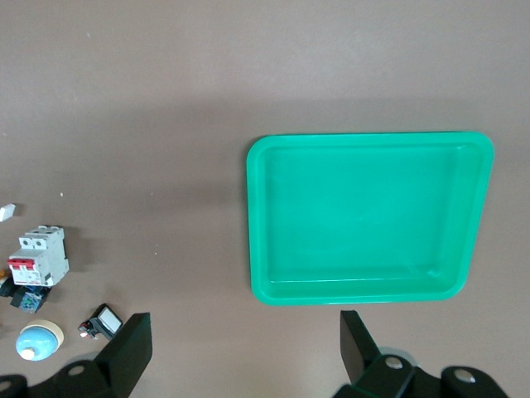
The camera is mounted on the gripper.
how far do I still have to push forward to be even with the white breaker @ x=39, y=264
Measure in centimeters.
26 centimeters

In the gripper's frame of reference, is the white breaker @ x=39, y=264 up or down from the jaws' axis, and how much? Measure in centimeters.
Down by 6 centimeters

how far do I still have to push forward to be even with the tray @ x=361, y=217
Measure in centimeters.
32 centimeters

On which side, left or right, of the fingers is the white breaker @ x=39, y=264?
Left

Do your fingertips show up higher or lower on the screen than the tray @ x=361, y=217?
Lower

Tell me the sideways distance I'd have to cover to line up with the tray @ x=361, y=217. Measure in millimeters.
Right by 155 millimeters

